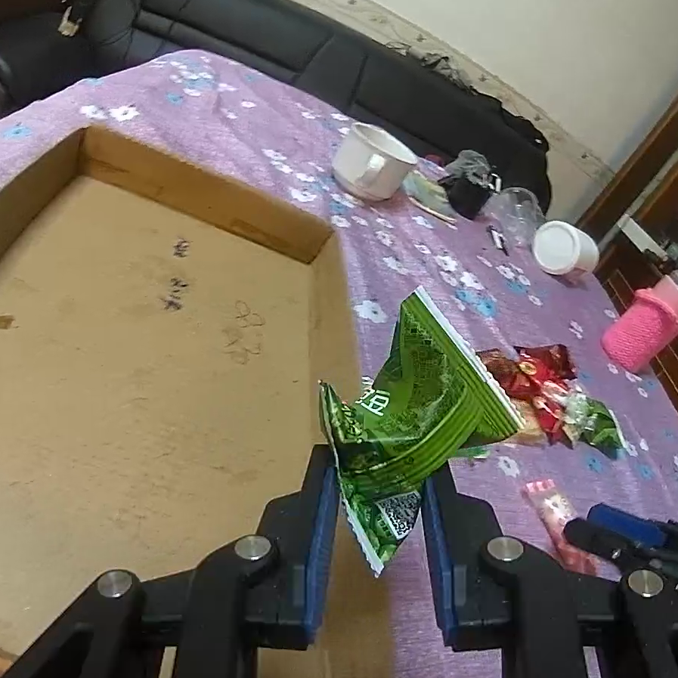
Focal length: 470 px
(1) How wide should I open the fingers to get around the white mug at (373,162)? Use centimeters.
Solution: 8.0 cm
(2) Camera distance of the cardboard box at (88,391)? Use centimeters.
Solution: 17.5 cm
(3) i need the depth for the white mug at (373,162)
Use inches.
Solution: 17.8 in
